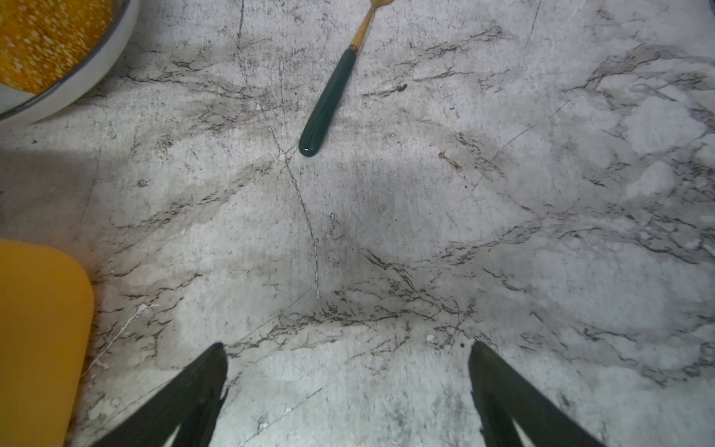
Q: how far sideways is the dark green handle at [321, 117] from the tool tip
No need to be exact. Say it as you would aloud.
A: left two centimetres
Q: How far away along the pointing direction is the dark green handle at [321, 117] from the gripper fingertips? No need to be exact. Say it as you would aloud.
A: twelve centimetres
